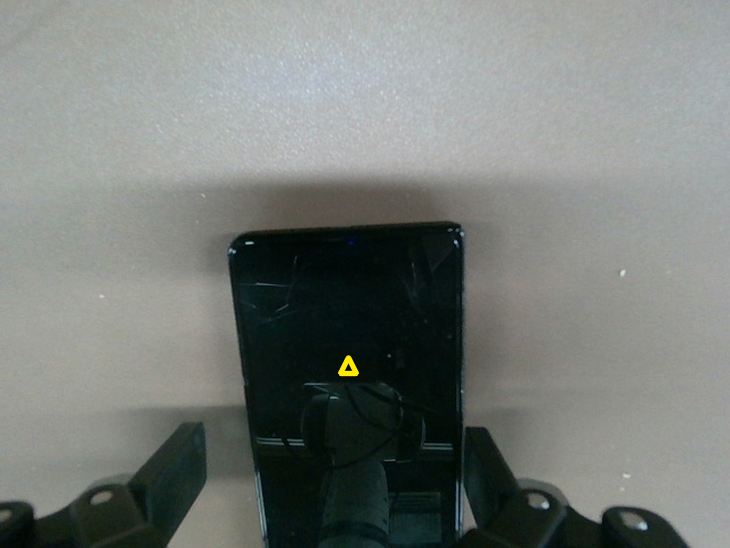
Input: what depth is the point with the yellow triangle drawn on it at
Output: 13.5 centimeters.
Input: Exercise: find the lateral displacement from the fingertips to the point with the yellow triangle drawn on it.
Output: It's 0.5 centimeters right.
